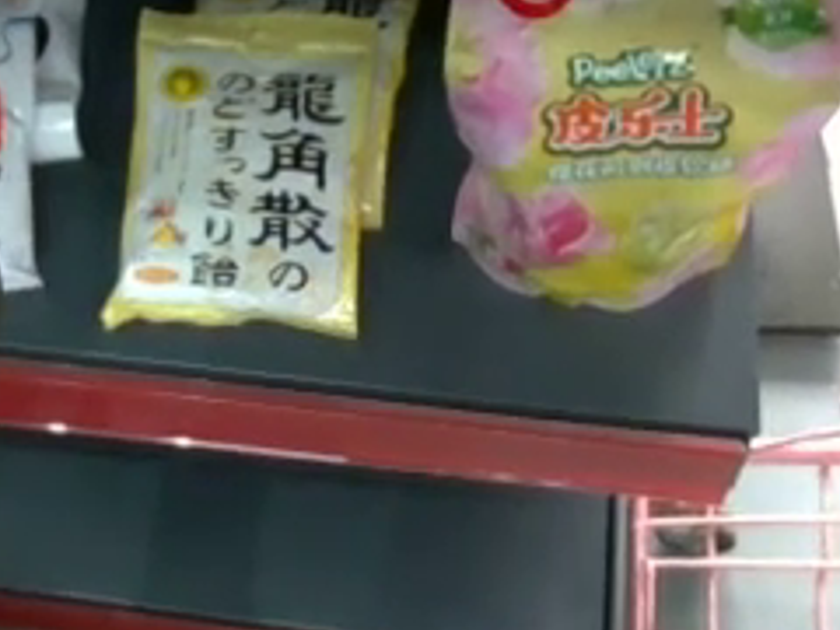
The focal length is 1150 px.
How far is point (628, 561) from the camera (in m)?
0.989
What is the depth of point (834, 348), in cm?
112.5
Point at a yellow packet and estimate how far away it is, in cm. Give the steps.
Location: (236, 243)
Opposite edges: (131, 164), (355, 181)
Size in pixels = sqrt((355 - 131)**2 + (181 - 164)**2) = 225 px
Physical size ~ 11.9 cm
Depth = focal length * physical size / size in pixels = 1150 * 11.9 / 225 = 60.8 cm
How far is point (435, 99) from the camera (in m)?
0.653
